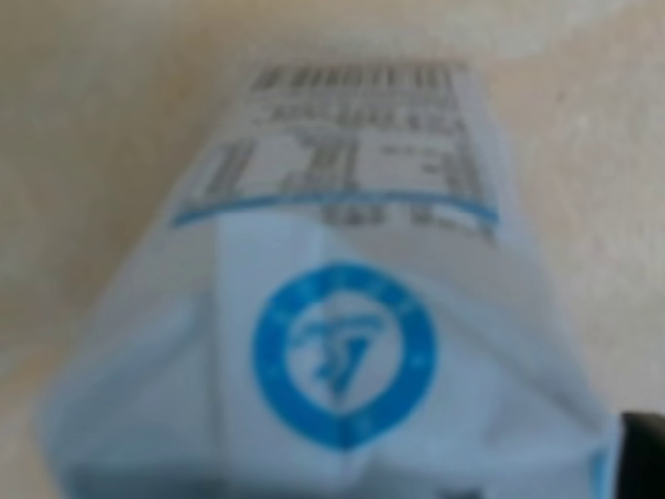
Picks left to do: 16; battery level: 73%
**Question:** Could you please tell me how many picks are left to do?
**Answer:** 16 picks

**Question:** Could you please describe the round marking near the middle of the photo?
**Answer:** A blue ring with an emblem inside

**Question:** What's the camera's distance to the spot at pixel (x=234, y=287)? (in millimetres) Number only.
**Answer:** 64

**Question:** Which is nearer in depth, the carton at (x=349, y=407) or the spot at pixel (x=604, y=6)?
**Answer:** carton at (x=349, y=407)

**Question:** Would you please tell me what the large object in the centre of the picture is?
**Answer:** It is a pale, whitish package with printing on it.

**Question:** Let me know the depth of the spot at pixel (x=56, y=312). (in millimetres) Number only.
**Answer:** 176

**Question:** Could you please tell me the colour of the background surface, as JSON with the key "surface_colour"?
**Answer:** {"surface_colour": "beige"}

